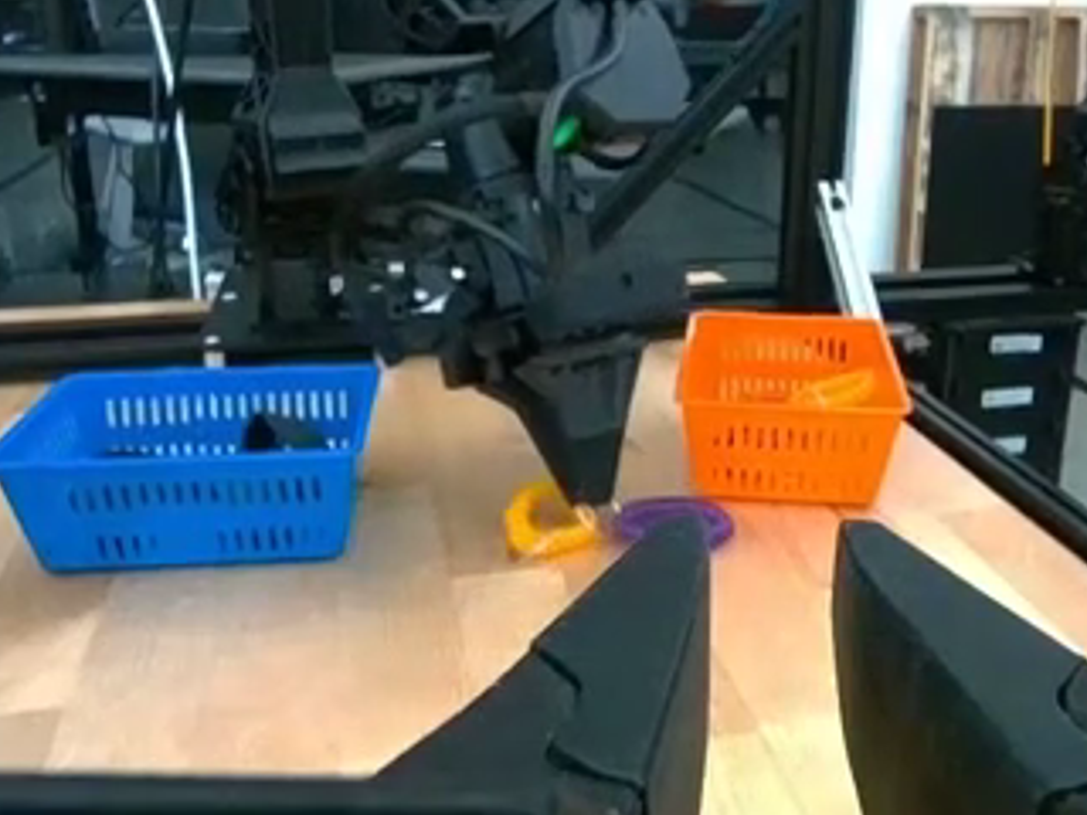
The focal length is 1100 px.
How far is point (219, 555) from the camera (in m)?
0.468
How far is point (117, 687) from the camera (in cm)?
38.7
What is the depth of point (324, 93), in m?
0.640
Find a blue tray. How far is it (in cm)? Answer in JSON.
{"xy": [130, 480], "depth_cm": 44.6}
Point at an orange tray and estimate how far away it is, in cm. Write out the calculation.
Pixel: (833, 412)
Edge pixels: (680, 403), (907, 413)
Apparent size = √((907 - 680)² + (413 - 403)²) = 227 px
Physical size ≈ 10.7 cm
Distance = focal length × physical size / apparent size = 1100 × 10.7 / 227 = 51.9 cm
